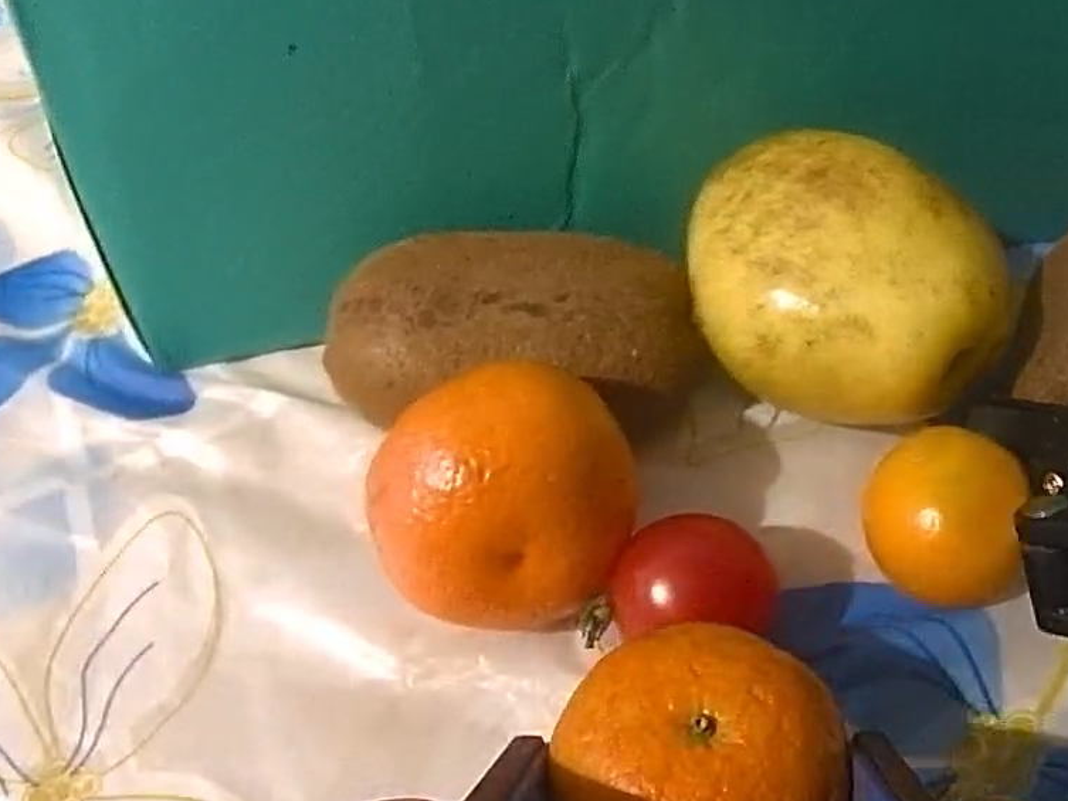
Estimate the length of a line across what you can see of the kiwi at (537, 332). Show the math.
True size: about 7.4 cm
Edge pixels: (327, 321), (705, 342)
Apparent size = sqrt((705 - 327)^2 + (342 - 321)^2) = 379 px
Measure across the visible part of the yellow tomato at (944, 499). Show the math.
True size: about 3.2 cm
Edge pixels: (933, 605), (953, 426)
Apparent size = sqrt((953 - 933)^2 + (605 - 426)^2) = 180 px
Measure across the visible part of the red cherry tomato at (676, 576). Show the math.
True size: about 2.8 cm
Edge pixels: (608, 581), (775, 569)
Apparent size = sqrt((775 - 608)^2 + (581 - 569)^2) = 167 px
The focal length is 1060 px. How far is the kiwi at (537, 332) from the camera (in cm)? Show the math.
Depth = focal length * true size / apparent size = 1060 * 7.4 / 379 = 20.7 cm
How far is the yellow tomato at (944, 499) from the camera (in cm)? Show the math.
Depth = focal length * true size / apparent size = 1060 * 3.2 / 180 = 18.8 cm
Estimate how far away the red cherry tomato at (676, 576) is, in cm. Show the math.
Depth = focal length * true size / apparent size = 1060 * 2.8 / 167 = 17.8 cm
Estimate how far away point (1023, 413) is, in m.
0.185
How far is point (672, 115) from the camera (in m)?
0.205
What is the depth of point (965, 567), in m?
0.176
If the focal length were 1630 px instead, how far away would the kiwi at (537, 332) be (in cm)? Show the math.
Depth = focal length * true size / apparent size = 1630 * 7.4 / 379 = 31.8 cm
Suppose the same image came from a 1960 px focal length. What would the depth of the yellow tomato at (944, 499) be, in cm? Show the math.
Depth = focal length * true size / apparent size = 1960 * 3.2 / 180 = 34.8 cm
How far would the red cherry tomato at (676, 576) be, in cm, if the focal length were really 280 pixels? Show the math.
Depth = focal length * true size / apparent size = 280 * 2.8 / 167 = 4.7 cm
